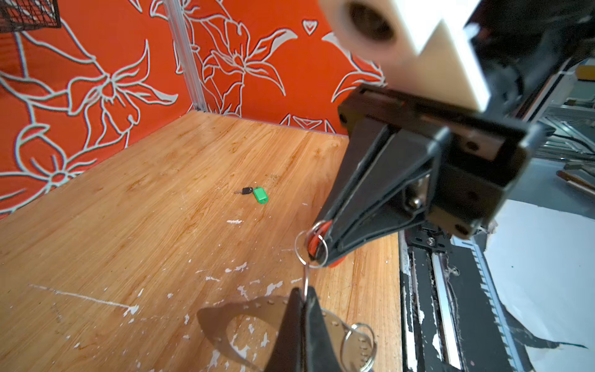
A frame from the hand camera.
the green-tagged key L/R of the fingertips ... left
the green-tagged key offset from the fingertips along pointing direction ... 13.0 inches
